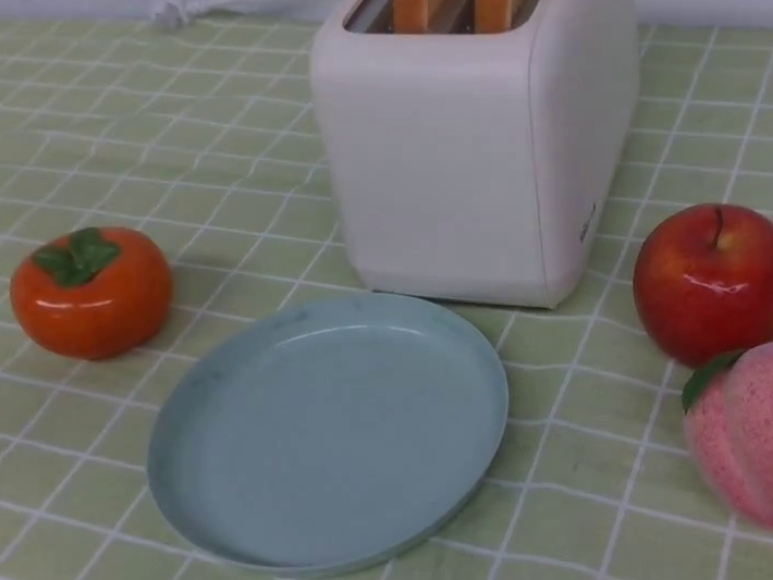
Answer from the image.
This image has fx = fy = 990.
Moving the center of a region of interest from the glossy orange persimmon over to the shiny red apple, is the horizontal move to the right or left?
Options: left | right
=> right
Scanning the image from right to left, is the shiny red apple passed before the glossy orange persimmon?
Options: yes | no
=> yes
